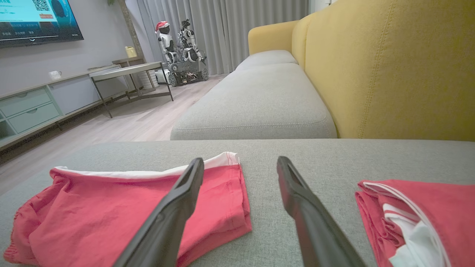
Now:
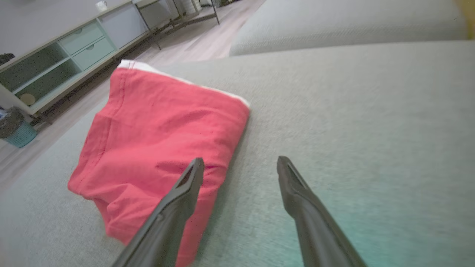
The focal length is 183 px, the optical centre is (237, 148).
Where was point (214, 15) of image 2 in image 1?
[168, 93]
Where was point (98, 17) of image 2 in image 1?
[48, 85]
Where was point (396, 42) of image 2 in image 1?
[288, 134]
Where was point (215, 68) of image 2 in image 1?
[148, 152]
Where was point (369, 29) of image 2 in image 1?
[270, 125]
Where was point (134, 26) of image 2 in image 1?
[86, 95]
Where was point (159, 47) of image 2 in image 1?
[110, 115]
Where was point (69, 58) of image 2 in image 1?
[4, 120]
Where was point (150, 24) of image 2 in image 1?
[104, 95]
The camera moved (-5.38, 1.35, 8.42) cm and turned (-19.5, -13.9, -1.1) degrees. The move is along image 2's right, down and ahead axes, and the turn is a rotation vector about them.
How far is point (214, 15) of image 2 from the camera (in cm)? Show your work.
In image 1: (168, 93)
Lens distortion: small
Corrected for the turn = (168, 93) rotated by (19.5, 13.9, 1.1) degrees = (210, 19)
Disparity in x = 210 - 214 = -4 px, too small to triangulate
Depth ≈ 197.8 cm
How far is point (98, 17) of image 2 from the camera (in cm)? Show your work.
In image 1: (48, 85)
Lens distortion: too large to triangulate
Depth ≈ 167.6 cm
